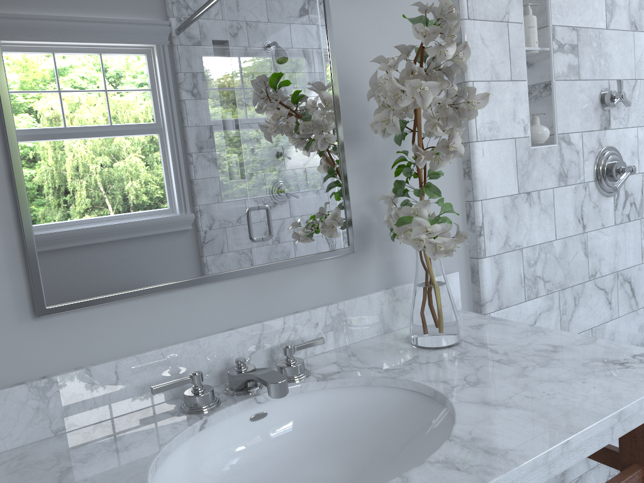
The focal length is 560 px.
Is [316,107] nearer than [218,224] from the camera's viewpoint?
No

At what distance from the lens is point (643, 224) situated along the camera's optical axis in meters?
3.91

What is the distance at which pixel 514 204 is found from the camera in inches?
167

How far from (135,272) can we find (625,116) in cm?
415

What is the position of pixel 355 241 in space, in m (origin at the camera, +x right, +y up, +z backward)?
(0.08, 0.00, -1.38)

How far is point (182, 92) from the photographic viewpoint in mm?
1105

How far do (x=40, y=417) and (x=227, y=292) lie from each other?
42 centimetres

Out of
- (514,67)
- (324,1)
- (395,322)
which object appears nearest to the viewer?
(324,1)

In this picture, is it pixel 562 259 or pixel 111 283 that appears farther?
pixel 562 259

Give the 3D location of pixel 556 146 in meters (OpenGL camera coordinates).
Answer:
(1.78, 0.72, -4.24)

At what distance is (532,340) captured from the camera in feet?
4.10

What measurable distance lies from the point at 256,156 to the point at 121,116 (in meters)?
0.28

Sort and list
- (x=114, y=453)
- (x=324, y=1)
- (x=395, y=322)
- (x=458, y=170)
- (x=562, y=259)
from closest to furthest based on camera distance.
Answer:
(x=114, y=453) → (x=324, y=1) → (x=395, y=322) → (x=458, y=170) → (x=562, y=259)

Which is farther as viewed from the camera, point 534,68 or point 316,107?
point 534,68

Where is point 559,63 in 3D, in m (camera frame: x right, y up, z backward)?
(1.86, 1.40, -4.38)

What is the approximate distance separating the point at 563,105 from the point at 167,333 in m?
4.03

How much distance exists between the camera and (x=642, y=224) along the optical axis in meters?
3.91

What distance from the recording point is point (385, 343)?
1.34 metres

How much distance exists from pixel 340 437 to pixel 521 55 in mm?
4192

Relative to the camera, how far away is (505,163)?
4.37 meters

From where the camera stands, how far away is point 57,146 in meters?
0.99

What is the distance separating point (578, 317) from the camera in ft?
12.5

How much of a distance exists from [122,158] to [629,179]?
155 inches
